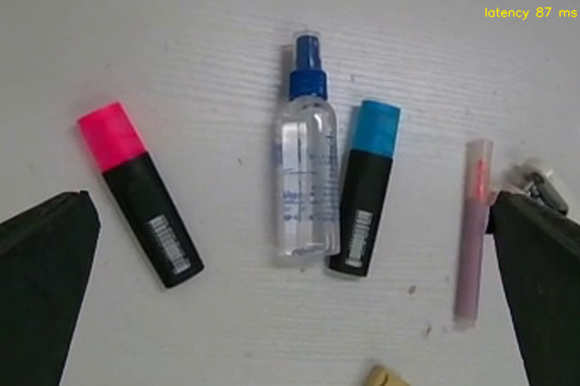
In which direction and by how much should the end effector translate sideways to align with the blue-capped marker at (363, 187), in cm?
3.2 centimeters right.

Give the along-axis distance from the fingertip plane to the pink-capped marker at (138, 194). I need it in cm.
Around 11.9 centimeters.

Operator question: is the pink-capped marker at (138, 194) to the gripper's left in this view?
Yes.

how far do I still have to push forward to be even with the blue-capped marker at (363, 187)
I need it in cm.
Around 14.3 centimeters.

